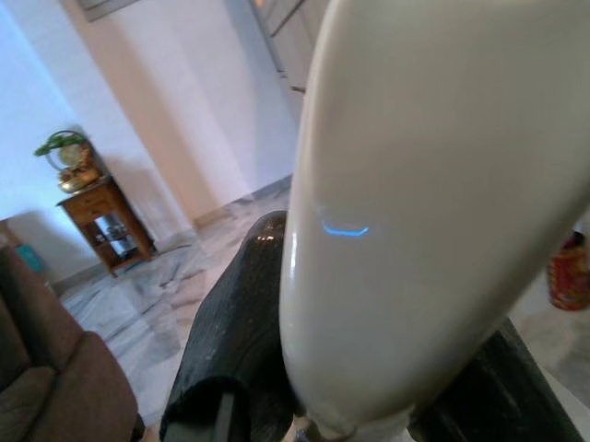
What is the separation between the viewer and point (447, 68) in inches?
2.07

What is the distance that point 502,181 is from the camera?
51mm

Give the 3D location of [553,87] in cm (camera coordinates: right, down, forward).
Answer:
(3.4, -1.7, 4.9)

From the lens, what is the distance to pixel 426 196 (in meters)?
0.054

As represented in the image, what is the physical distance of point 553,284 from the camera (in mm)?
1075

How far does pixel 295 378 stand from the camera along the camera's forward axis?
2.43 inches

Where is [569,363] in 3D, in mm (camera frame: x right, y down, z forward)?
(703, 372, 965)

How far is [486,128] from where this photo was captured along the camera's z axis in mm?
51

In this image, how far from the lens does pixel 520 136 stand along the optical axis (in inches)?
1.98

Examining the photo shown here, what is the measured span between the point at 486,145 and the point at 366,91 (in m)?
0.019

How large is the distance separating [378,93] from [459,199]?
0.065 feet

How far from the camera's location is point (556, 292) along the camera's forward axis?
107.9cm

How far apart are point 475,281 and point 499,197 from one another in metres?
0.013

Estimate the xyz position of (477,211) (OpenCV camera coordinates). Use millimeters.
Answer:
(25, -1, 52)

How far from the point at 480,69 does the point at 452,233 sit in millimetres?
23

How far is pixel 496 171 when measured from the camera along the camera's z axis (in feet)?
0.168
